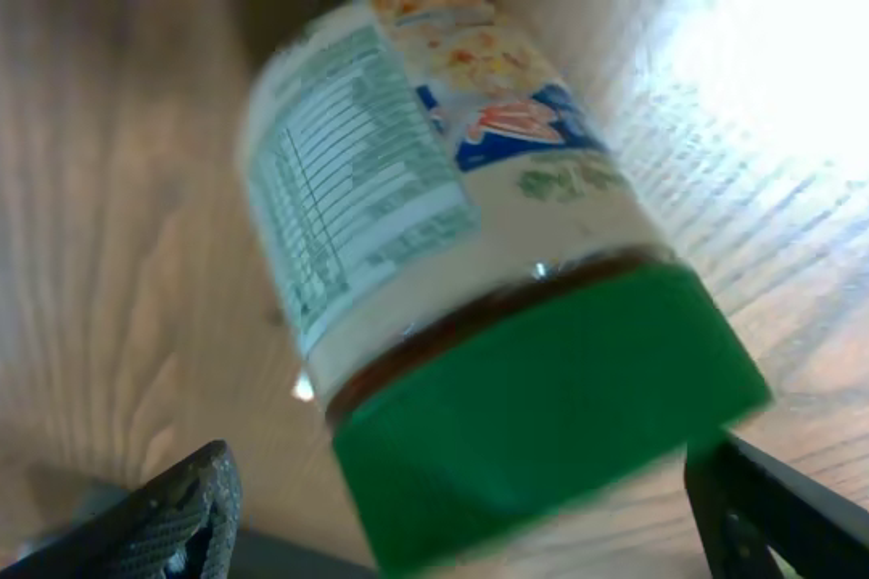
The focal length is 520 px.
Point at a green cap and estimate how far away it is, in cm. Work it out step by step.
Pixel: (610, 375)
Opposite edges: (501, 323), (582, 496)
Size in pixels = sqrt((582 - 501)**2 + (496 - 323)**2) = 191 px
Physical size ~ 2.5 cm
Distance from the camera = focal length * physical size / size in pixels = 520 * 2.5 / 191 = 6.8 cm
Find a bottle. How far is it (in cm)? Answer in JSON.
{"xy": [525, 356], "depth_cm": 7.1}
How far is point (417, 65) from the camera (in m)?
0.095
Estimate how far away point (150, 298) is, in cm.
20.9
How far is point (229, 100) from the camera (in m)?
0.142
